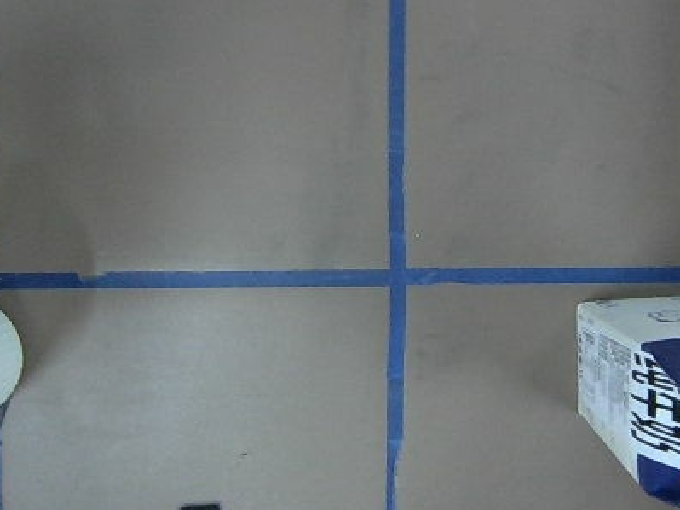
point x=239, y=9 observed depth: 464 mm
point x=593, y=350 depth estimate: 447 mm
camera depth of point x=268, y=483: 501 mm
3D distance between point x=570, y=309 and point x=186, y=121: 258 mm
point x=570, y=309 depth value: 482 mm
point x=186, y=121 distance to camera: 474 mm
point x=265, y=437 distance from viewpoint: 497 mm
